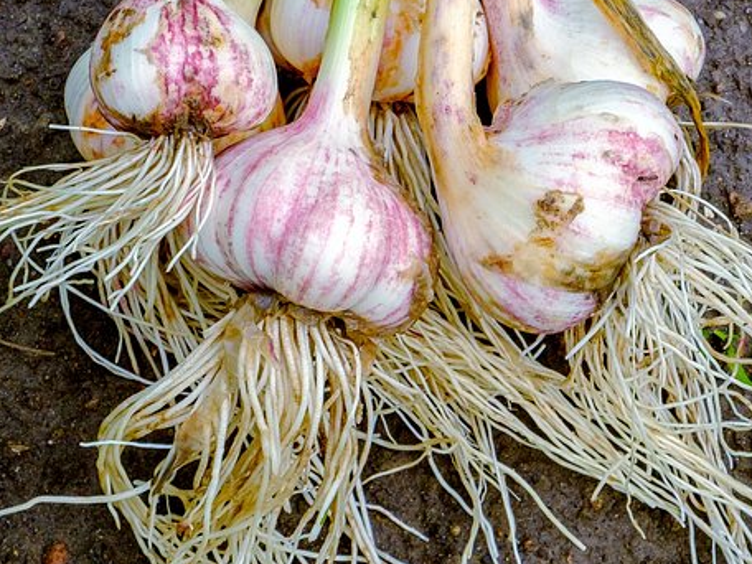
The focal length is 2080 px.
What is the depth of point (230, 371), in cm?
44.3
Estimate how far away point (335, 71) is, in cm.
44.4
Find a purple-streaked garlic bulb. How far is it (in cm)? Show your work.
Position in the image: (317, 226)
Edges: (215, 165), (427, 292)
Apparent size = √((427 − 215)² + (292 − 165)²) = 247 px
Physical size ≈ 5.1 cm
Distance from the camera = focal length × physical size / apparent size = 2080 × 5.1 / 247 = 42.9 cm
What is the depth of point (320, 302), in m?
0.429
